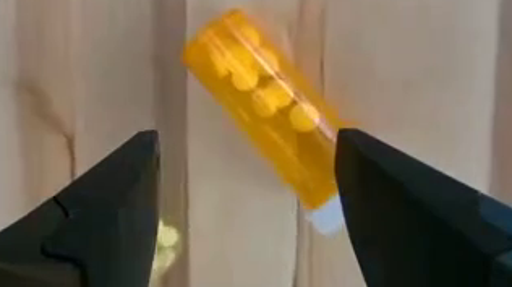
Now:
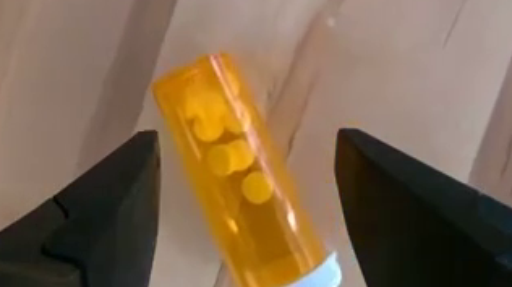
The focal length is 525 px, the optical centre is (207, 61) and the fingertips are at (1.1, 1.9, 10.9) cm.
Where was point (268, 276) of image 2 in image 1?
[325, 189]
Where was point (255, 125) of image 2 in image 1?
[283, 66]
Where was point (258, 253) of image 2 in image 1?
[316, 172]
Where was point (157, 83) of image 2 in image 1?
[186, 54]
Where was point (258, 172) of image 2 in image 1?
[300, 105]
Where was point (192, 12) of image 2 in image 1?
out of view
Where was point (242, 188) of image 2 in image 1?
[291, 120]
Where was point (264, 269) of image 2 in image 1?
[323, 184]
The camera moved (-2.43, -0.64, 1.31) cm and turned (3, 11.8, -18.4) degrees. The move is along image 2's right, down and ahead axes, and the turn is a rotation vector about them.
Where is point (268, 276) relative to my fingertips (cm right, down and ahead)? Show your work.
In image 1: (325, 189)
Lens distortion: small
Without the rotation = (325, 189) rotated by (-3, -11.8, 18.4) degrees = (167, 229)
Disparity in x = 167 − 268 = -101 px
Pixels from centre = 167 − 207 = -40 px
Depth = (focal length × move right − pixels from centre × move ahead) ÷ disparity = (525 × (-2.43) − (-40) × 1.31) ÷ (-101) = (-1275.75 − (-52.4)) ÷ (-101) = -1223.35 ÷ (-101) = 12.1 cm
Right of the camera = (x − centre x) × depth ÷ focal length = (268 − 207) × 12.1 ÷ 525 = 1.4 cm
Down from the camera = (y − centre y) × depth ÷ focal length = (276 − 61) × 12.1 ÷ 525 = 5.0 cm
From the fingertips = (right, down, depth) − fingertips = (1.4, 5.0, 12.1) − (1.1, 1.9, 10.9) = (0.3, 3.1, 1.2) cm
Between the fingers? no
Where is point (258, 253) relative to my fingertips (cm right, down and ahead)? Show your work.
In image 1: (316, 172)
Lens distortion: small
Without the rotation = (316, 172) rotated by (-3, -11.8, 18.4) degrees = (164, 211)
Disparity in x = 164 − 258 = -94 px
Pixels from centre = 164 − 207 = -43 px
Depth = (focal length × move right − pixels from centre × move ahead) ÷ disparity = (525 × (-2.43) − (-43) × 1.31) ÷ (-94) = (-1275.75 − (-56.33)) ÷ (-94) = -1219.42 ÷ (-94) = 13.0 cm
Right of the camera = (x − centre x) × depth ÷ focal length = (258 − 207) × 13.0 ÷ 525 = 1.3 cm
Down from the camera = (y − centre y) × depth ÷ focal length = (253 − 61) × 13.0 ÷ 525 = 4.8 cm
From the fingertips = (right, down, depth) − fingertips = (1.3, 4.8, 13.0) − (1.1, 1.9, 10.9) = (0.2, 2.9, 2.1) cm
Between the fingers? no
